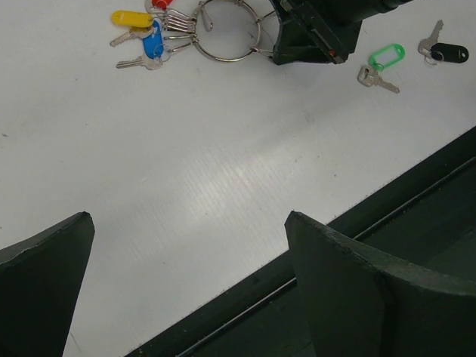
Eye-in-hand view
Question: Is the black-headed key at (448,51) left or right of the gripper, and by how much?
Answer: 31.2 cm right

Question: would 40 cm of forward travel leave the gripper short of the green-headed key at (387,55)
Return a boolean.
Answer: False

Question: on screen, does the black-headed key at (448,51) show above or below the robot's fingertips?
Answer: Above

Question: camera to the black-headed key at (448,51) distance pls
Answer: 39.7 cm

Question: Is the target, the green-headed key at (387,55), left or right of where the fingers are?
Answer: Right

